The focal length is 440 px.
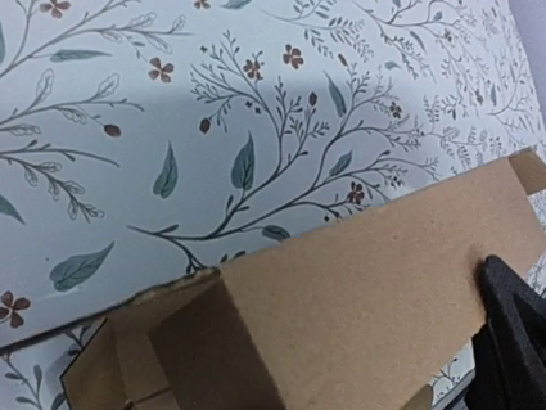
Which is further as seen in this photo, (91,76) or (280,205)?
(280,205)

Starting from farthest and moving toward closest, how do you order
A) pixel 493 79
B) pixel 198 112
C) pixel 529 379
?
1. pixel 493 79
2. pixel 198 112
3. pixel 529 379

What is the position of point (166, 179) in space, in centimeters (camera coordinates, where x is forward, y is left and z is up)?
(20.2, 5.0, 1.2)

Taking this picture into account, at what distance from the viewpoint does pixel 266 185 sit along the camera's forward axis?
0.785ft

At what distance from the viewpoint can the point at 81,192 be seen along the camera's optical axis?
0.18 metres

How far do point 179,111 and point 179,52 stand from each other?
0.110 ft

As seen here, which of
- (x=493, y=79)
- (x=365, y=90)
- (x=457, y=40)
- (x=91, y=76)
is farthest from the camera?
(x=493, y=79)

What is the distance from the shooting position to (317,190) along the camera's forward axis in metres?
0.26

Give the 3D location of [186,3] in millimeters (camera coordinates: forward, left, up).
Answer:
(222, 45, 112)

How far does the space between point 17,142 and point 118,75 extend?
0.06m

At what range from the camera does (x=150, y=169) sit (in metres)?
0.20

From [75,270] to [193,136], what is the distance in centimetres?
8.8

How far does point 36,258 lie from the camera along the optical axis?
0.526ft

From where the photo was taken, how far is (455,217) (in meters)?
0.14

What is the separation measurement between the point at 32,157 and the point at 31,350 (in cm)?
8.1

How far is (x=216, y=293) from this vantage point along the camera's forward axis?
86 millimetres

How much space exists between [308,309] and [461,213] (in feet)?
0.27

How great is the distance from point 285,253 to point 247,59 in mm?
174

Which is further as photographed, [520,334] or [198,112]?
[198,112]

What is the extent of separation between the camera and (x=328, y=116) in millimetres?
277

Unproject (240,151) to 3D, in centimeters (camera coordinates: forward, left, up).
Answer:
(23.1, 1.7, 2.9)

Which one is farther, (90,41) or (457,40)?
(457,40)

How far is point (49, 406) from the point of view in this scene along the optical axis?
154 mm
